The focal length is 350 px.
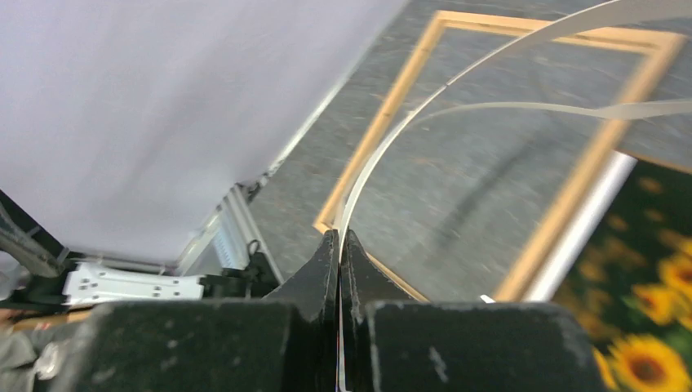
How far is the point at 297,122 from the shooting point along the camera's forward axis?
2.699 feet

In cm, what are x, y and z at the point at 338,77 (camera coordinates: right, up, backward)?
(-1.3, 25.0, -73.9)

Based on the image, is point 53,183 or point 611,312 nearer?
point 611,312

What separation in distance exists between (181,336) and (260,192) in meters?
0.78

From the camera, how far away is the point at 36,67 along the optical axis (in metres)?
0.53

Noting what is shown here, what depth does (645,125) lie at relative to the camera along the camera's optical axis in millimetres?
397

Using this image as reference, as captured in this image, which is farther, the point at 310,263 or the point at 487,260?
the point at 487,260

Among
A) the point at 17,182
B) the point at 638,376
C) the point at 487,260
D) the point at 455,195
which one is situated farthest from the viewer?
the point at 17,182

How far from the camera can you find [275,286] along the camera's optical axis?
663 mm

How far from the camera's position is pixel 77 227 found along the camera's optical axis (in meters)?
0.72

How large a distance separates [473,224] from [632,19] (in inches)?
12.43

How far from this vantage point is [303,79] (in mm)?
760

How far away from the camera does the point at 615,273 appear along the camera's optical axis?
374mm

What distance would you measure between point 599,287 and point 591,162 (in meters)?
0.14

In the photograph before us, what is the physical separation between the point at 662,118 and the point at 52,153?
891 millimetres

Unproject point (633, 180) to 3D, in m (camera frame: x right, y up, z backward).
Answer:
(0.321, 0.018, -0.387)

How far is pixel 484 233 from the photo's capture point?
471mm

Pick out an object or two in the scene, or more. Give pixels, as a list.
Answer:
- mat (424, 106)
